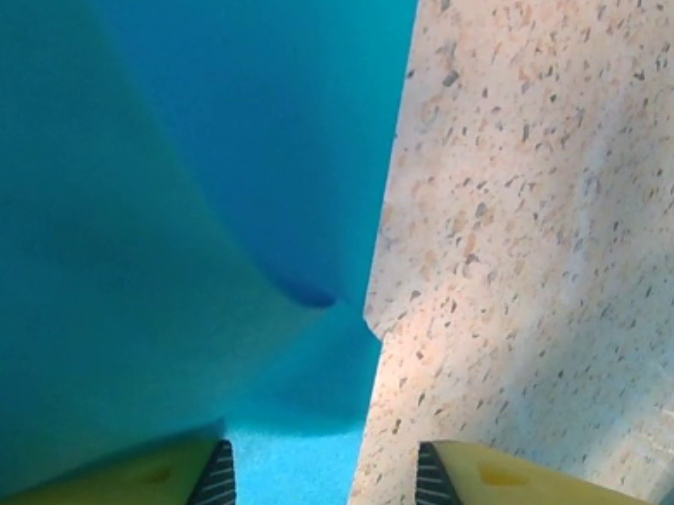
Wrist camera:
I need to move sideways to line up with the bright blue pointed paper plane, and the move is 2.2 centimetres left.
For the fingers to point right at the bright blue pointed paper plane, the wrist-cam view says move up.
